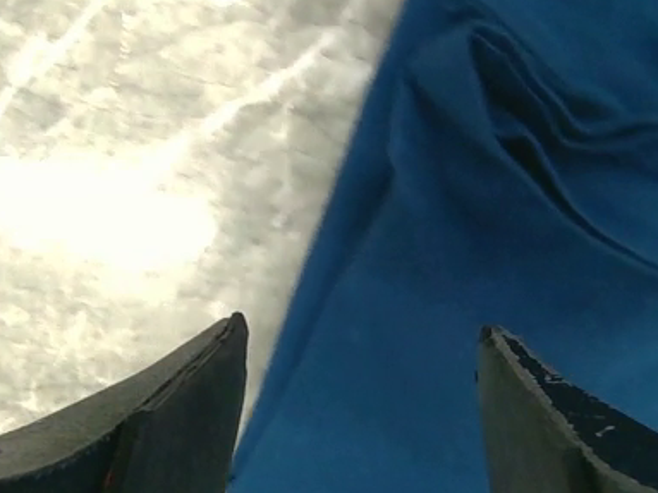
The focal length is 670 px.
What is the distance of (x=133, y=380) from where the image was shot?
0.11m

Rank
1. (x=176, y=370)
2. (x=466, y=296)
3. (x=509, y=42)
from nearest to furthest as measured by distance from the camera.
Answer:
(x=176, y=370)
(x=509, y=42)
(x=466, y=296)

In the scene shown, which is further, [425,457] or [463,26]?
[425,457]

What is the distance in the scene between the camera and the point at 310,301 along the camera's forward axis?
239 mm

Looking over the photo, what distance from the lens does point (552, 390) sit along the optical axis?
9.9cm

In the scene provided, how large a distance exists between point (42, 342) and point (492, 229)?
6.38 inches

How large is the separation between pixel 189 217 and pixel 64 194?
0.04 metres

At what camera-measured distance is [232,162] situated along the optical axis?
8.83 inches

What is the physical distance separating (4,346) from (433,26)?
0.598 ft

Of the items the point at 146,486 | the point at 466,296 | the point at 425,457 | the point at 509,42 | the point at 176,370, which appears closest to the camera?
the point at 146,486

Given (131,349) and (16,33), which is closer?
(16,33)

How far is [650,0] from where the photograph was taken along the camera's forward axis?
0.675ft

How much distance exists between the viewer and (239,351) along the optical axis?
0.474 ft

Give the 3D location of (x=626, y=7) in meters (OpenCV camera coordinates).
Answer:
(0.094, -0.076, 0.206)

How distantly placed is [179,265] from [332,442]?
88 mm

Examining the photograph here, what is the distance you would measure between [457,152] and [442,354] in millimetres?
76

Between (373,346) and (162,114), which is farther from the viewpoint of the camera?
(373,346)

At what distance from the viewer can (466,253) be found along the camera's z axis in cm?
23.1

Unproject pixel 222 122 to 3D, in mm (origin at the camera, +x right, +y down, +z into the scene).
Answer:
(-34, -40, 220)

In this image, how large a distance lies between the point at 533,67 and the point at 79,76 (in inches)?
5.54

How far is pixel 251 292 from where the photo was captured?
9.45 inches

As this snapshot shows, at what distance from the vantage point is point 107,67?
0.21 m

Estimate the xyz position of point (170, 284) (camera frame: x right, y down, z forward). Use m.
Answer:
(-0.054, 0.013, 0.238)
